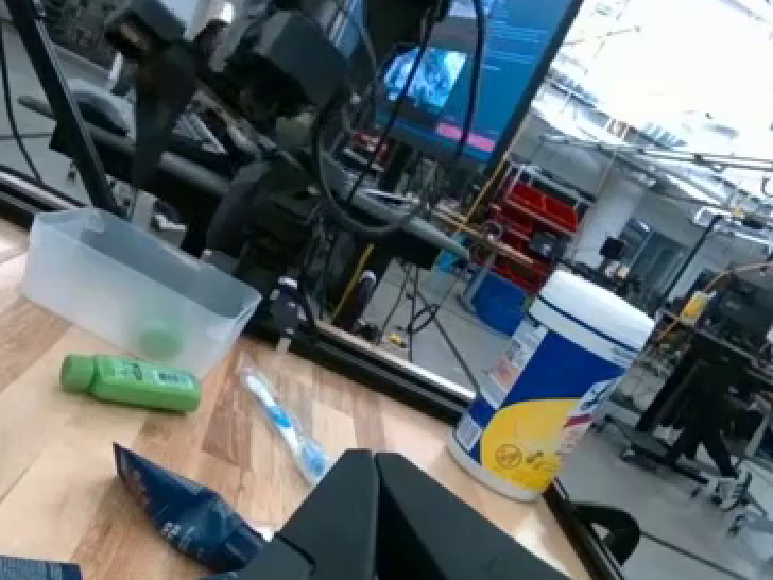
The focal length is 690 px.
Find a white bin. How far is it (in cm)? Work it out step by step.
Pixel: (111, 277)
Endpoints: (30, 236), (233, 341)
Size in the image = sqrt((233 - 30)**2 + (341 - 236)**2) = 229 px
True size ~ 18.3 cm
Distance from the camera = focal length * true size / size in the image = 690 * 18.3 / 229 = 55.1 cm
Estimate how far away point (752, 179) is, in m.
4.97
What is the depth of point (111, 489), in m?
0.40
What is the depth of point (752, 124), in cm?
490.1
